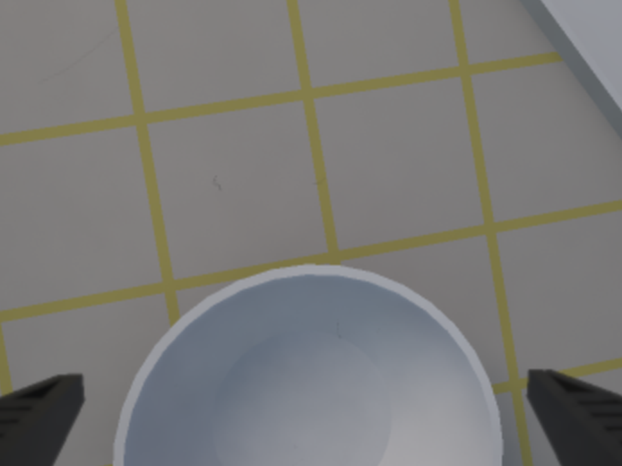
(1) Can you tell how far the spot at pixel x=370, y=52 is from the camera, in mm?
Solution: 240 mm
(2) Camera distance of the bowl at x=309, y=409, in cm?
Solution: 24.1 cm
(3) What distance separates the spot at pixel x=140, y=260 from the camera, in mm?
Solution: 236 mm
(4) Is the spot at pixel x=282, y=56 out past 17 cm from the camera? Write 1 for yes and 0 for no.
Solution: 1
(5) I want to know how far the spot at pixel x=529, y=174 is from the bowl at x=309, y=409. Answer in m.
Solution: 0.119 m
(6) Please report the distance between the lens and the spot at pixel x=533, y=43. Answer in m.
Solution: 0.247 m
